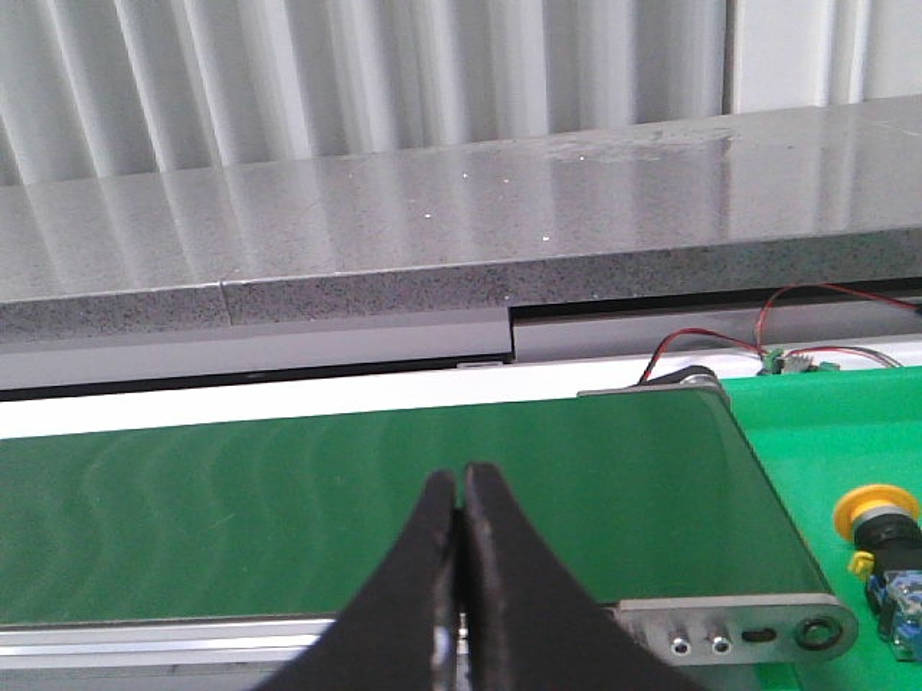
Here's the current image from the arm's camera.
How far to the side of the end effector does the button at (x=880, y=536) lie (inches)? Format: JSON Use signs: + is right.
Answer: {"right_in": 7.7}
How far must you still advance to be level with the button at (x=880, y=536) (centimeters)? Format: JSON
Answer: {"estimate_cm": 18.5}
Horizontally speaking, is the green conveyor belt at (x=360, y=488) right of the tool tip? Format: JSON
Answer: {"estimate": false}
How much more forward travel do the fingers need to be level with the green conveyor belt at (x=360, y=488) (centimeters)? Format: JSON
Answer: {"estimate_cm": 19.3}
